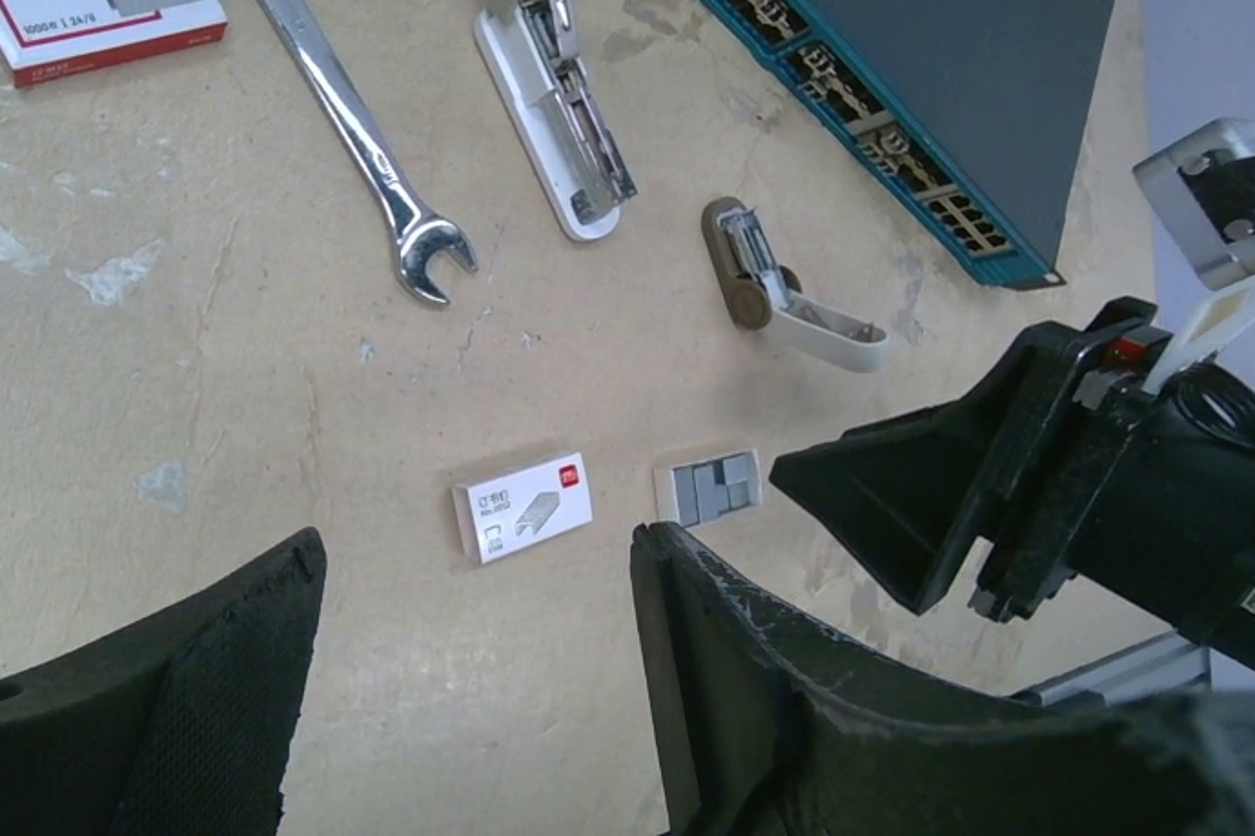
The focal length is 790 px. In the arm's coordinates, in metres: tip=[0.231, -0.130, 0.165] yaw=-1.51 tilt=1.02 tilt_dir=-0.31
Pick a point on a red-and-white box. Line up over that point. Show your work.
Red-and-white box: at (79, 15)
Going straight down, the gripper lands at: (290, 507)
Offset right in the image ~ -0.074 m
Offset up in the image ~ 0.151 m
Image right, in the arm's axes = (cos(yaw), sin(yaw)) = (cos(-1.51), sin(-1.51)) = (0.061, -0.998)
Image up, in the arm's axes = (-sin(yaw), cos(yaw)) = (0.998, 0.061)
Move = offset right * image right + offset up * image up = -0.074 * (0.061, -0.998) + 0.151 * (0.998, 0.061) = (0.146, 0.083) m
Target = tip + move = (0.231, -0.130) + (0.146, 0.083) = (0.377, -0.047) m
Distance to move = sqrt(0.146**2 + 0.083**2) = 0.168 m
Lined up before the move (within 0.02 m)? 0.168 >= 0.02, so no
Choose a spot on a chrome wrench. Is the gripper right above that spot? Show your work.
Chrome wrench: at (427, 234)
Going straight down, the gripper lands at: (290, 507)
Offset right in the image ~ 0.047 m
Offset up in the image ~ 0.105 m
Image right, in the arm's axes = (cos(yaw), sin(yaw)) = (cos(-1.51), sin(-1.51)) = (0.061, -0.998)
Image up, in the arm's axes = (-sin(yaw), cos(yaw)) = (0.998, 0.061)
Move = offset right * image right + offset up * image up = 0.047 * (0.061, -0.998) + 0.105 * (0.998, 0.061) = (0.108, -0.041) m
Target = tip + move = (0.231, -0.130) + (0.108, -0.041) = (0.339, -0.171) m
Distance to move = sqrt(0.108**2 + (-0.041)**2) = 0.116 m
Lined up (within 0.02 m)? 0.116 >= 0.02, so no
